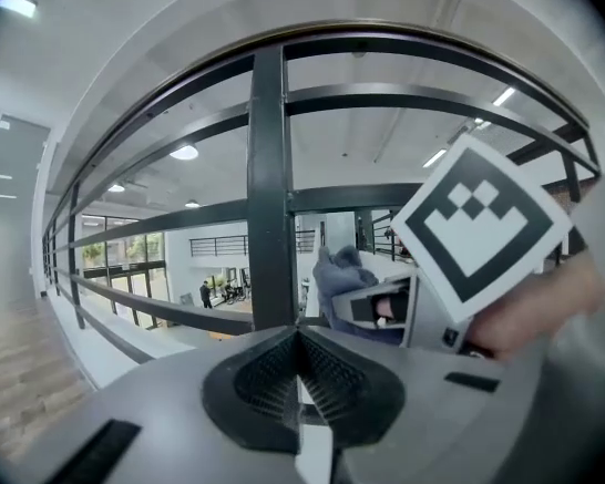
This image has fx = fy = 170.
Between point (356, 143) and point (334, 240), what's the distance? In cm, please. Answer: 436.0cm.
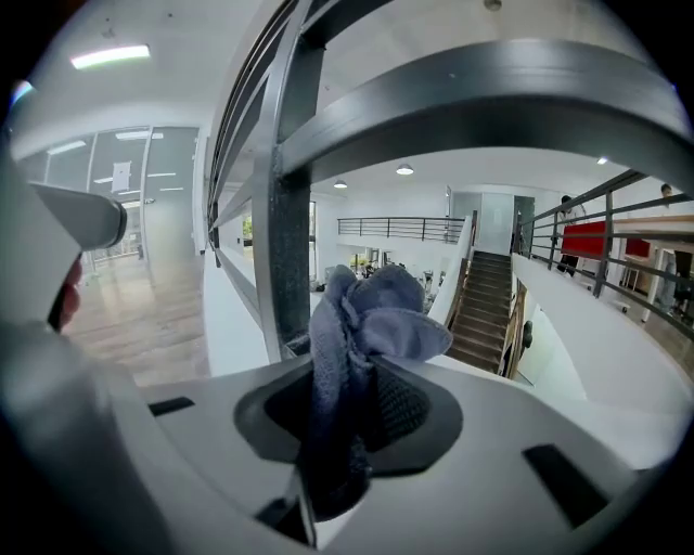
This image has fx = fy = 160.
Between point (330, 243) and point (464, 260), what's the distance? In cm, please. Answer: 648.0cm.
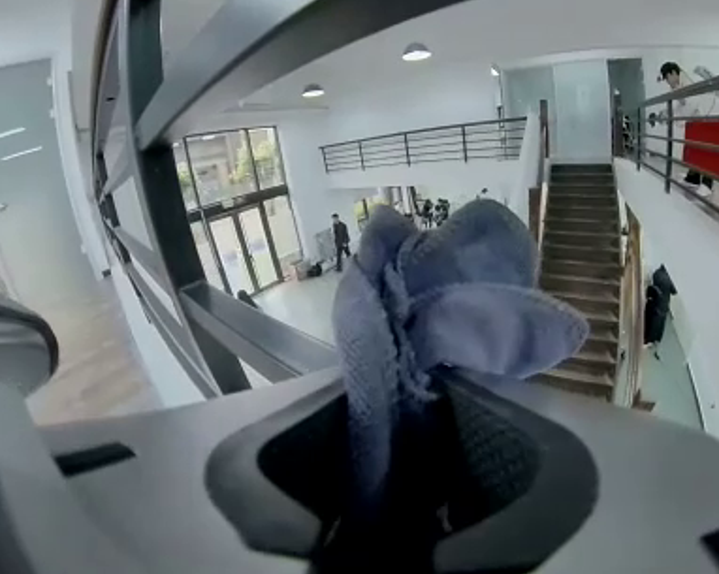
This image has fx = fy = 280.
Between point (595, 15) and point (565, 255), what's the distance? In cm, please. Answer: 438.5cm.
